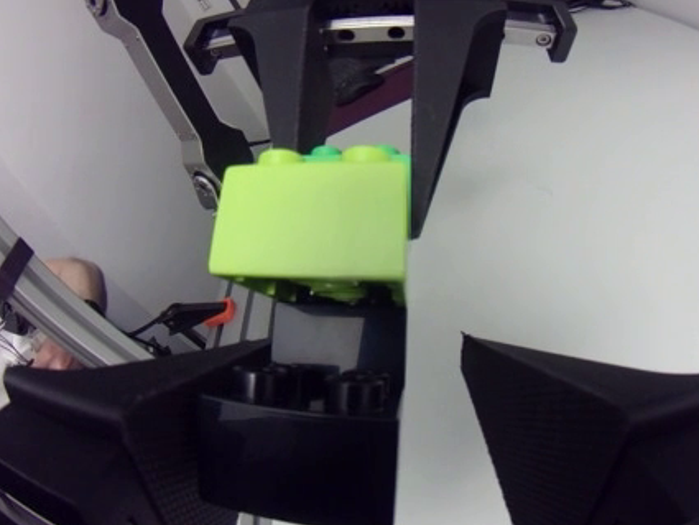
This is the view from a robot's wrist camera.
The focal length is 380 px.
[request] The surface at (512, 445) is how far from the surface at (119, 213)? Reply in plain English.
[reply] The distance is about 1634 millimetres.
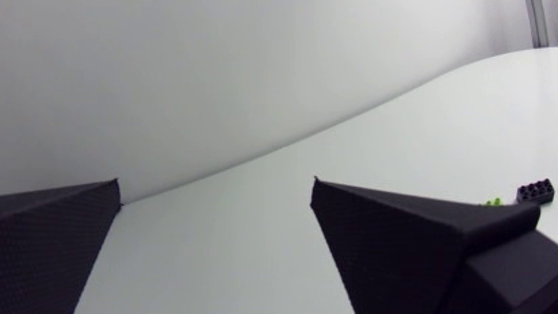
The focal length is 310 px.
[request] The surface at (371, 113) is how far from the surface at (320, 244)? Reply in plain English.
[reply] The distance is about 509 millimetres.
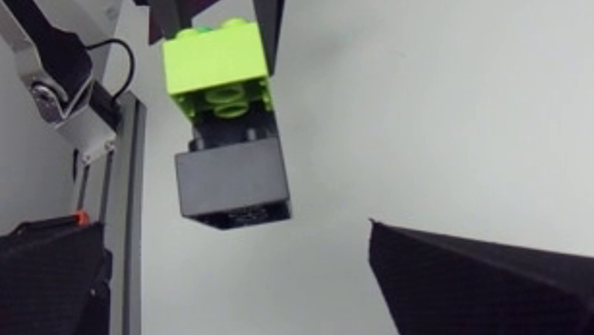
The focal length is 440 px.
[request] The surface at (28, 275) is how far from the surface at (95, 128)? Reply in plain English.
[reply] The distance is about 462 millimetres.
